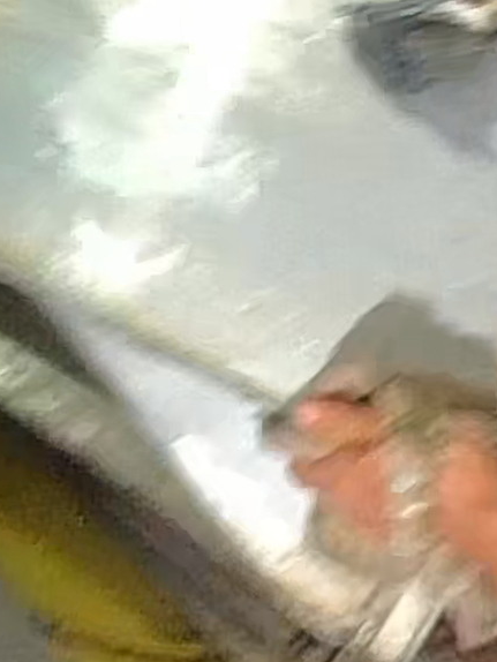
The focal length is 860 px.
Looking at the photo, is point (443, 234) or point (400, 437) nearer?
point (400, 437)

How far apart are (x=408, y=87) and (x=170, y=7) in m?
0.179

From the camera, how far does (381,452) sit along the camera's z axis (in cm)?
42.2

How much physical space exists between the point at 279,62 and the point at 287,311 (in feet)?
0.572

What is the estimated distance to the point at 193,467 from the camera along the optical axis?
0.552m

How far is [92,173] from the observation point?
556mm

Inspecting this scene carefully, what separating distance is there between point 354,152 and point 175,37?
152mm

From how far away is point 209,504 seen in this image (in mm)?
551

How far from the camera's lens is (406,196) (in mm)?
548

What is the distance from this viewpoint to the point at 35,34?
574 millimetres

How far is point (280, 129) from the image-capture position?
0.563 metres

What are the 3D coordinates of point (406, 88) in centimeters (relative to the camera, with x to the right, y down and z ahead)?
(10.4, -15.9, 54.8)

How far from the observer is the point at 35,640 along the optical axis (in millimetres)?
417

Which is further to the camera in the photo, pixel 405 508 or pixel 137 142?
pixel 137 142

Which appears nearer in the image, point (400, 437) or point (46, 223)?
point (400, 437)

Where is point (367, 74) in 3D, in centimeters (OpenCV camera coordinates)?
(8.0, -17.3, 56.2)

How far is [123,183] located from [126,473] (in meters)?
0.184

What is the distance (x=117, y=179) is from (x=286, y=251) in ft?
0.398

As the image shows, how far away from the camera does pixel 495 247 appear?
538mm

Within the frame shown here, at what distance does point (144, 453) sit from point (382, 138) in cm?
25.4

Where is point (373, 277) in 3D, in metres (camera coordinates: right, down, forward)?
(0.078, -0.034, 0.540)
